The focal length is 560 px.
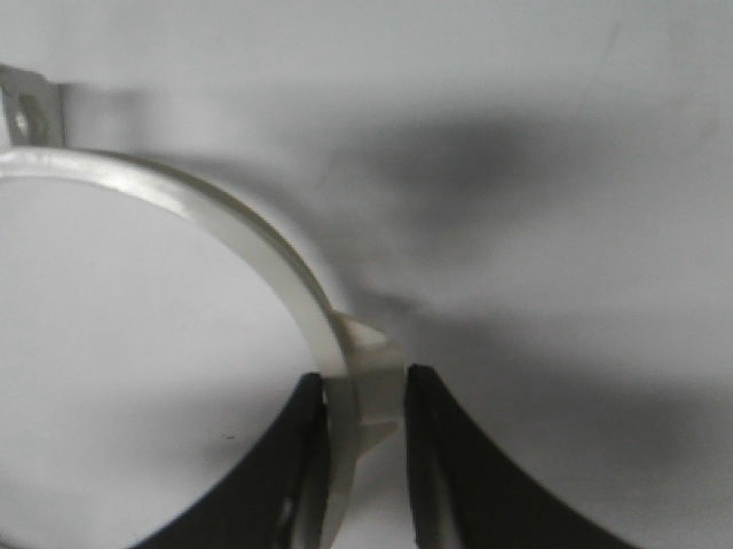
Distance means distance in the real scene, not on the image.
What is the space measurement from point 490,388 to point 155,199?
0.10 metres

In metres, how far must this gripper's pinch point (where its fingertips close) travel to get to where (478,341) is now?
0.05

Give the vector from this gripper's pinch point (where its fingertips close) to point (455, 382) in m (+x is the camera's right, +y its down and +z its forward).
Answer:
(0.022, 0.001, 0.038)

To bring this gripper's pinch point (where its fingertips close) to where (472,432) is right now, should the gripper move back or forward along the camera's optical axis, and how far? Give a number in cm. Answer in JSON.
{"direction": "back", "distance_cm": 2.9}

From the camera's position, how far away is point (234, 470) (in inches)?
3.10

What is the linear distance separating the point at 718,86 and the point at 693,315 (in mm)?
60

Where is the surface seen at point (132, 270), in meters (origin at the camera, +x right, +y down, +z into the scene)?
(-0.061, 0.002, 0.150)

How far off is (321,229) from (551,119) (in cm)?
6.6

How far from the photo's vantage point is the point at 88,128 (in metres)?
0.14

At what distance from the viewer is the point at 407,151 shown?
14.7 cm

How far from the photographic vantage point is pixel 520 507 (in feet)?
0.22

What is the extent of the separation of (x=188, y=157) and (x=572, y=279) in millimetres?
106

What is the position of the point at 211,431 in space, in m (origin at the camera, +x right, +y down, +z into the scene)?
(-0.042, 0.047, 0.156)

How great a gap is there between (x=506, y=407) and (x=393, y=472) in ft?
0.12

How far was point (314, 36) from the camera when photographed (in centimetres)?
14.4

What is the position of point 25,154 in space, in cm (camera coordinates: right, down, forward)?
(-6.4, -2.0, 10.8)

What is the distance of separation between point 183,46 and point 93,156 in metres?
0.05

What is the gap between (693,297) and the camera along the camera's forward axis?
153 millimetres

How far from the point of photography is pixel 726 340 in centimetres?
15.4

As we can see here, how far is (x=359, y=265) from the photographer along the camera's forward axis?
15.1cm

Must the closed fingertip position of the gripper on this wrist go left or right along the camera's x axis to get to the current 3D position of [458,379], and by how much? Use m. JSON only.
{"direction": "right", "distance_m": 0.023}

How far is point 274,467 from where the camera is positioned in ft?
0.26
